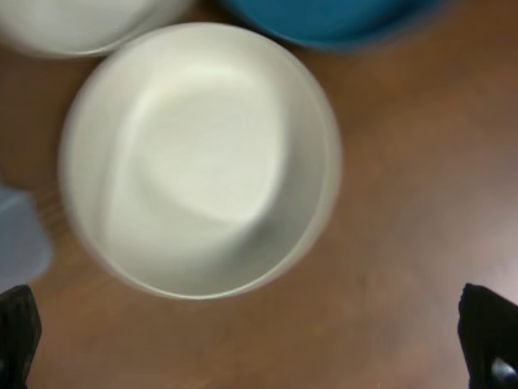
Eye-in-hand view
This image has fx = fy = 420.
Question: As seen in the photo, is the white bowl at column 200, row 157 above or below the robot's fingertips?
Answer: Above.

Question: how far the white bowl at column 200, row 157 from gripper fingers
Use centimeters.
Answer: ~27 cm.

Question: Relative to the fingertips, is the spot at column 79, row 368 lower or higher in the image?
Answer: Lower.

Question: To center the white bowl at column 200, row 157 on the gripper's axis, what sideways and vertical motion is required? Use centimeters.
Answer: Left by 3 cm / down by 8 cm.

